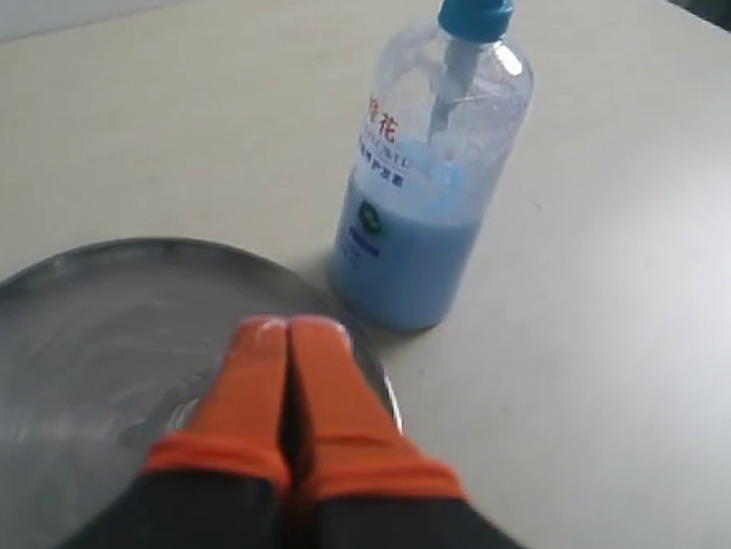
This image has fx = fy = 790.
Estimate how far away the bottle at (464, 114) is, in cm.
41.1
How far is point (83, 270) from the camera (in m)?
0.487
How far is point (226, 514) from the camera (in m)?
0.069
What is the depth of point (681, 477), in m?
0.443
